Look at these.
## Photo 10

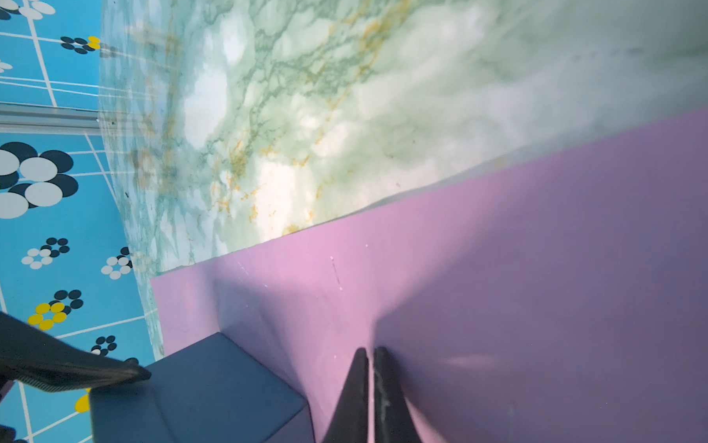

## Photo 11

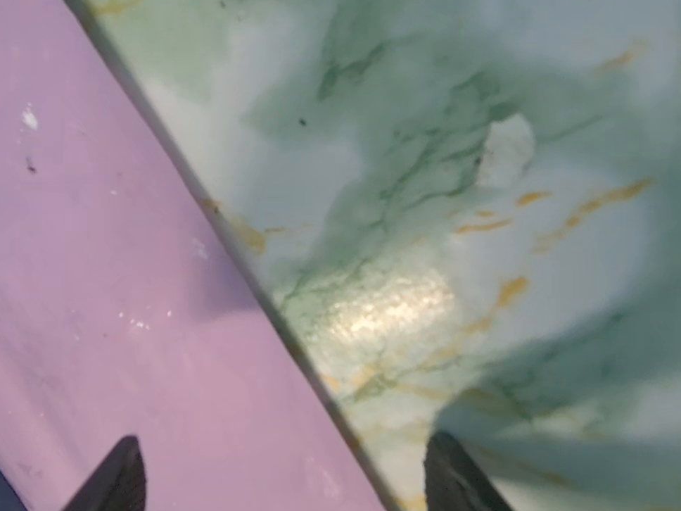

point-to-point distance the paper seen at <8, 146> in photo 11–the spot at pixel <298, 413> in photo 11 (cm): 9.9
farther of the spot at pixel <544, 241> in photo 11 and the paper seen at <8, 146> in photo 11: paper seen at <8, 146> in photo 11
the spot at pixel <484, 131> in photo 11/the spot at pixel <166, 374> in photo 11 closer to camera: spot at pixel <484, 131> in photo 11
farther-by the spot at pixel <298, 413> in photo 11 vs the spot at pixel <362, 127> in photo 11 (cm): 4.2
